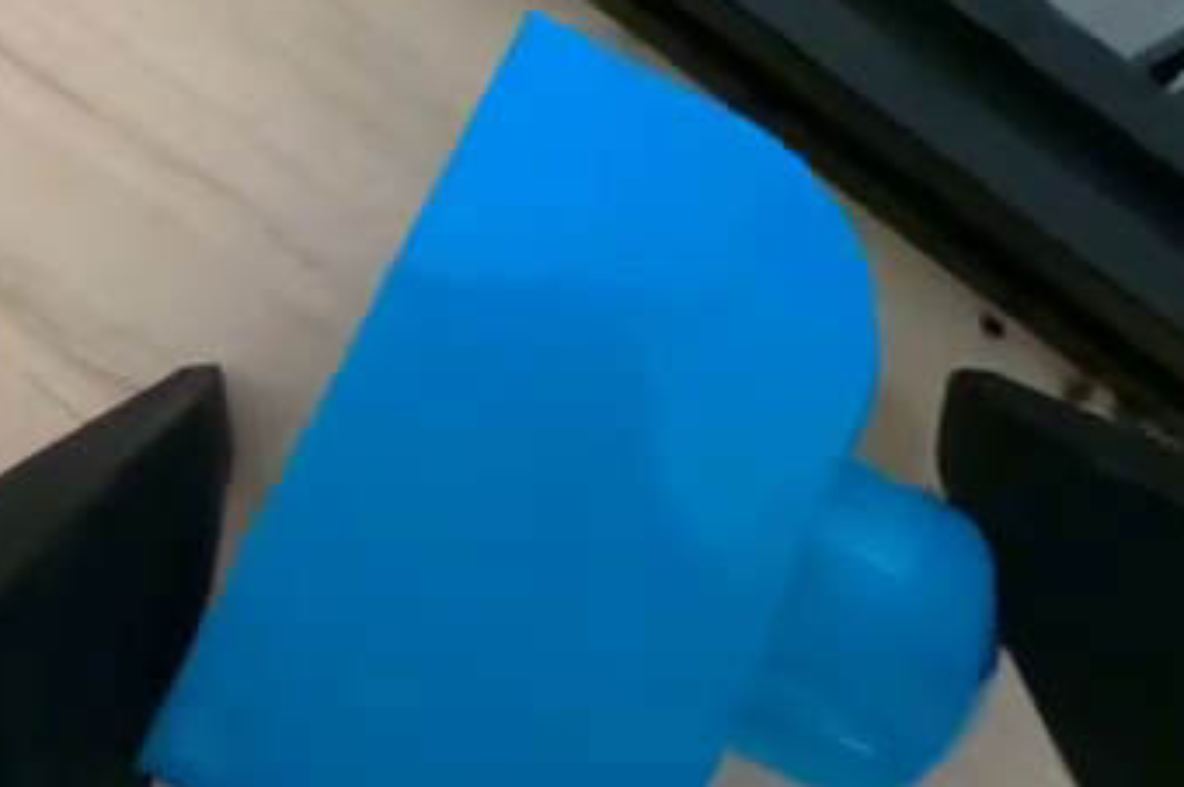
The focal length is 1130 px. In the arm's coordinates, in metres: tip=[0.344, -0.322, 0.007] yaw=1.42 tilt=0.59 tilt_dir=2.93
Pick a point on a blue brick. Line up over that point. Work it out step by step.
Blue brick: at (583, 395)
Where the gripper would land: (592, 423)
Offset right in the picture ≈ -0.006 m
Offset up in the picture ≈ -0.001 m
Picture right, in the arm's axes = (cos(yaw), sin(yaw)) = (cos(1.42), sin(1.42)) = (0.150, 0.989)
Picture up, in the arm's axes = (-sin(yaw), cos(yaw)) = (-0.989, 0.150)
Move = offset right × picture right + offset up × picture up = -0.006 × (0.150, 0.989) + (-0.001) × (-0.989, 0.150) = (0.000, -0.006) m
Target = tip + move = (0.344, -0.322) + (0.000, -0.006) = (0.344, -0.328) m
Length of the move = √(0.000² + (-0.006)²) = 0.006 m
Lined up to begin with (within 0.02 m)? 0.006 < 0.02, so yes
